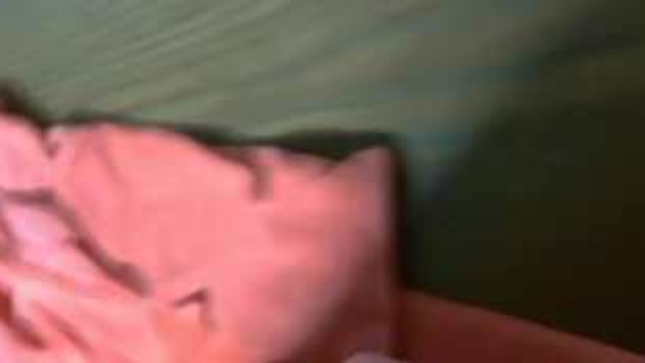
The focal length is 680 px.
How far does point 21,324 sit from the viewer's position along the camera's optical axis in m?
0.40

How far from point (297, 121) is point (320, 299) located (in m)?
0.08

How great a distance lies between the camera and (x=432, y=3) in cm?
25.1

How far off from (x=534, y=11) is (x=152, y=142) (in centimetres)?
18.3

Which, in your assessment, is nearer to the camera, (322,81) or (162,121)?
(322,81)

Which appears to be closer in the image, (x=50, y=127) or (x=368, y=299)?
(x=368, y=299)

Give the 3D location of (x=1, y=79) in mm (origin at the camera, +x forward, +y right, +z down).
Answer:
(373, -177, -56)

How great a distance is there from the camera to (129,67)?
327 millimetres

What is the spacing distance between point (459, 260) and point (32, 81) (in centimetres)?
24.6

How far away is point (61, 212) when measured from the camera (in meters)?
0.36

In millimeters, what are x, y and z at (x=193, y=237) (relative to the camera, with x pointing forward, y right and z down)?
(317, -60, 26)

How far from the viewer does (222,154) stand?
0.30 m

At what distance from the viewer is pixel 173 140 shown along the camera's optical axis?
31.5 cm

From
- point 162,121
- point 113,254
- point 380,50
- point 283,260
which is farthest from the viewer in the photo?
point 113,254

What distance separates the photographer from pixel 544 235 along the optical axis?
245 mm

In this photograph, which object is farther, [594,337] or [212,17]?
[212,17]

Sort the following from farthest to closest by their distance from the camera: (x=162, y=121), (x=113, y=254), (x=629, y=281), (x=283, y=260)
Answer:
(x=113, y=254) > (x=162, y=121) > (x=283, y=260) > (x=629, y=281)

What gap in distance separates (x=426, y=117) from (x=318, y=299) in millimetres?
92

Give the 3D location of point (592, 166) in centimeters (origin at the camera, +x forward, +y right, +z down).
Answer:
(23.3, 9.4, -0.5)

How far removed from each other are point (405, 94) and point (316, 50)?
1.69 inches

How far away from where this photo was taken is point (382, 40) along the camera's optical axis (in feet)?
0.86

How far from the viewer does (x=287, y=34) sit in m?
0.28

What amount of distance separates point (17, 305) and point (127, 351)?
0.280 feet
